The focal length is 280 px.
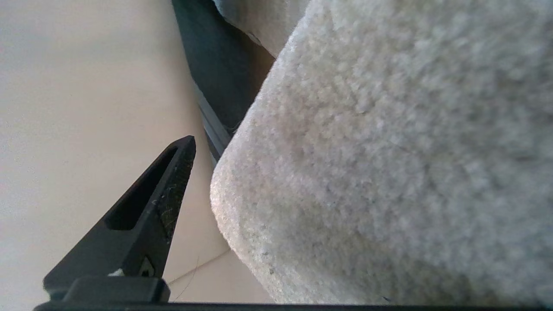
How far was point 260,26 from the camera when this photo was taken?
36.8 cm

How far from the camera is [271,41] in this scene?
0.367m

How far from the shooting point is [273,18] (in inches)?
13.29

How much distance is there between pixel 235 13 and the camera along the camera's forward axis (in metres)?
0.400

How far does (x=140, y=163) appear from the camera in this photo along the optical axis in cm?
34.2

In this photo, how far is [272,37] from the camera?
360 mm

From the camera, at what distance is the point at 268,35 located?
1.202ft

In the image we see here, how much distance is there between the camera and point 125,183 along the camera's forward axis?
349 millimetres
